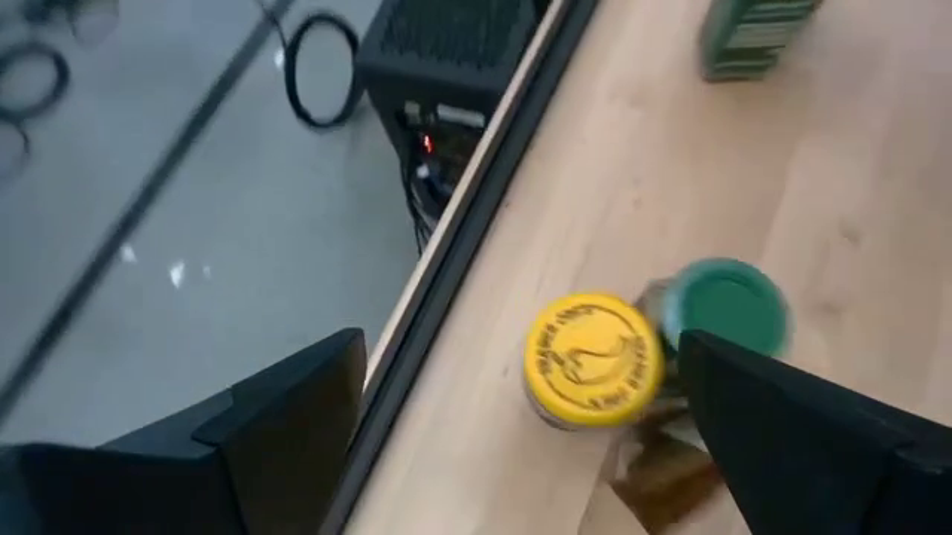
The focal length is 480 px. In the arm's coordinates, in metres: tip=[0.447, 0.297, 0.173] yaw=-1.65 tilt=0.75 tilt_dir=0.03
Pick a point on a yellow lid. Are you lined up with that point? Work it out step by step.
Yellow lid: at (592, 347)
Going straight down, the gripper lands at: (529, 396)
Offset right in the picture ≈ 0.023 m
Offset up in the picture ≈ 0.015 m
Picture right, in the arm's axes = (cos(yaw), sin(yaw)) = (cos(-1.65), sin(-1.65)) = (-0.079, -0.997)
Picture up, in the arm's axes = (-sin(yaw), cos(yaw)) = (0.997, -0.079)
Move = offset right × picture right + offset up × picture up = 0.023 × (-0.079, -0.997) + 0.015 × (0.997, -0.079) = (0.013, -0.024) m
Goal = tip + move = (0.447, 0.297) + (0.013, -0.024) = (0.460, 0.273) m
Length of the move = √(0.013² + (-0.024)²) = 0.027 m
Lined up (within 0.02 m)? 0.027 ≥ 0.02, so no
